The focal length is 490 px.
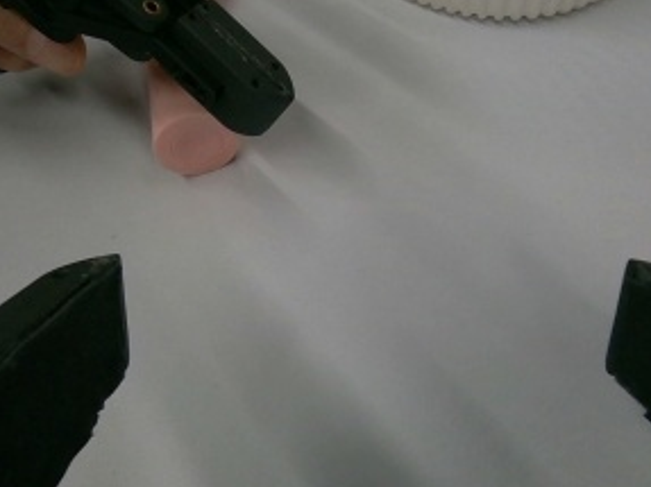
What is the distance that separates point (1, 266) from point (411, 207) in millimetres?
151

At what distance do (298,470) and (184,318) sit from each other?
0.059 m

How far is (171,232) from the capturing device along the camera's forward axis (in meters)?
0.177

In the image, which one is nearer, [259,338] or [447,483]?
[447,483]

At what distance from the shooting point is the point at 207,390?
5.66 inches

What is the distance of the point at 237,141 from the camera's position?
18.6 centimetres

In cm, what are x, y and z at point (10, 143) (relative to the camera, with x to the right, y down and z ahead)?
(-14.2, -4.5, 21.7)

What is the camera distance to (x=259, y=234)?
0.172 meters

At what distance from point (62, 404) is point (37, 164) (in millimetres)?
175

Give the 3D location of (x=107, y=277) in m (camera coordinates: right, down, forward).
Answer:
(-0.033, 0.005, 0.073)

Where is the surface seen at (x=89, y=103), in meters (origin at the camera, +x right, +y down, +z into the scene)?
(-0.110, -0.065, 0.225)

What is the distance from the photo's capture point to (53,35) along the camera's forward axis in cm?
15.6

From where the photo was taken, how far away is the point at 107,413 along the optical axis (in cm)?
14.4

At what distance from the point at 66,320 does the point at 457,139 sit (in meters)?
0.152

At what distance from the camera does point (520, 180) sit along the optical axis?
0.556 ft

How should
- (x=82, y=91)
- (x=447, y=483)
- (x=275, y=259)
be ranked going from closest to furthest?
(x=447, y=483), (x=275, y=259), (x=82, y=91)

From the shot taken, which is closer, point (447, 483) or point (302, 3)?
point (447, 483)

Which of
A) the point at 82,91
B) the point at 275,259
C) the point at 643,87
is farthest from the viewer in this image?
the point at 82,91

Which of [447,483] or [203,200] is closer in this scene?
[447,483]

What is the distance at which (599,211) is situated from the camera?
0.159 m

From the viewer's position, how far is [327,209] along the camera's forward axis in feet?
0.569

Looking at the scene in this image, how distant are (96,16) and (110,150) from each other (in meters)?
0.069

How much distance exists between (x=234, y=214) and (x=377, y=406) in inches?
3.30
